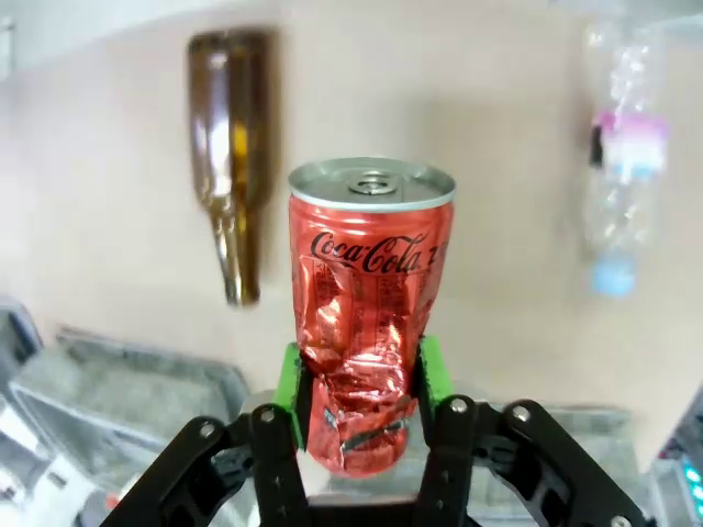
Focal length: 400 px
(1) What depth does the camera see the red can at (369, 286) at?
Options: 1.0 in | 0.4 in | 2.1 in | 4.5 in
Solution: 4.5 in
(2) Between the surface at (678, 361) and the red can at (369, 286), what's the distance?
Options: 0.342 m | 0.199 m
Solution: 0.342 m
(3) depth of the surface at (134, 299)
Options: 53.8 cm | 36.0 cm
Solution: 36.0 cm
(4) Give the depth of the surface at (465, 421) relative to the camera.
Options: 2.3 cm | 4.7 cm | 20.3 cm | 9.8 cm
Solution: 9.8 cm
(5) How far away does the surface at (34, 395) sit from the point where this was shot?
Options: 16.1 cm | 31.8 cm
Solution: 31.8 cm
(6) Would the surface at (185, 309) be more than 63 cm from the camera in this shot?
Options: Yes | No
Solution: No
